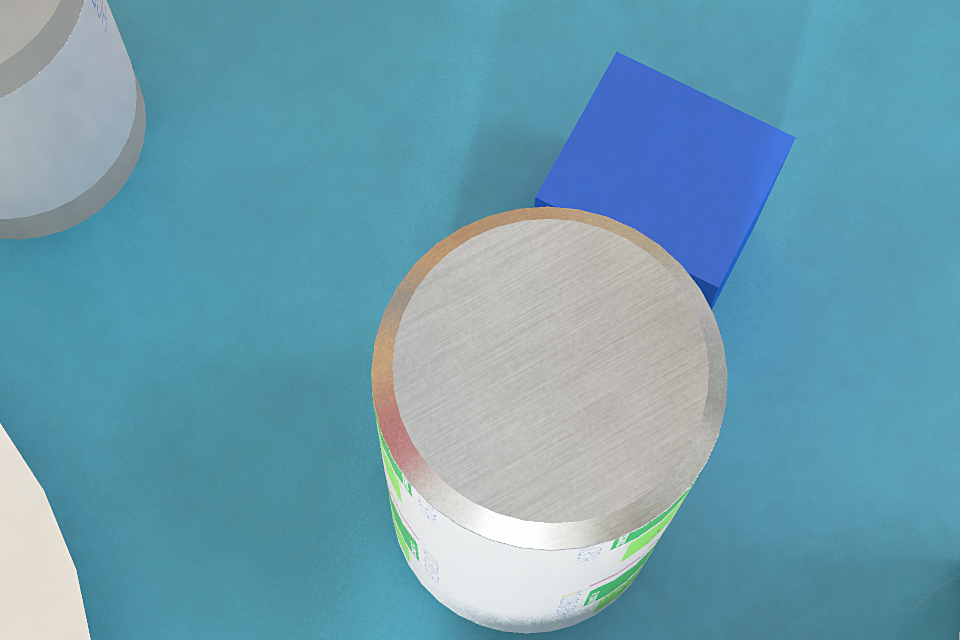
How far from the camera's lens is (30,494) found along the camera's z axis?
416 mm

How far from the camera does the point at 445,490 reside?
1.032 feet

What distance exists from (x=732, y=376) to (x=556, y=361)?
0.448 ft

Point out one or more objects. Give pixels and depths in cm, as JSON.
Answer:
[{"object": "can", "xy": [542, 412], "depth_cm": 31.8}]

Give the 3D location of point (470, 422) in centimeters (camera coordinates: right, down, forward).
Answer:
(-0.2, 1.9, 31.7)

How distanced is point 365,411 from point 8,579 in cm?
9.5

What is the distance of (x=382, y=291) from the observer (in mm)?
453

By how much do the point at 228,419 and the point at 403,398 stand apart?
5.27 inches

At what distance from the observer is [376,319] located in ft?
1.480

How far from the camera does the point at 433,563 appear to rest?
0.378 m

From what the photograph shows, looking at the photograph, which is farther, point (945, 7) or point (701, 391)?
point (945, 7)

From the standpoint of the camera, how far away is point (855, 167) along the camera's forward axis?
46.6 cm

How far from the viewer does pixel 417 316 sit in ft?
1.061

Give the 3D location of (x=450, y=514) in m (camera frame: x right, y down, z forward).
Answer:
(-0.005, 0.035, 0.316)

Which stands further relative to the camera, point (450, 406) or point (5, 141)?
point (5, 141)

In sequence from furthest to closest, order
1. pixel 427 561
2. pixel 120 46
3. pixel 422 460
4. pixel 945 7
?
pixel 945 7, pixel 120 46, pixel 427 561, pixel 422 460

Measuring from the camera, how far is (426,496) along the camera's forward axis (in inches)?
12.48

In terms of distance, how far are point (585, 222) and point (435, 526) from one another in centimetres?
6.4
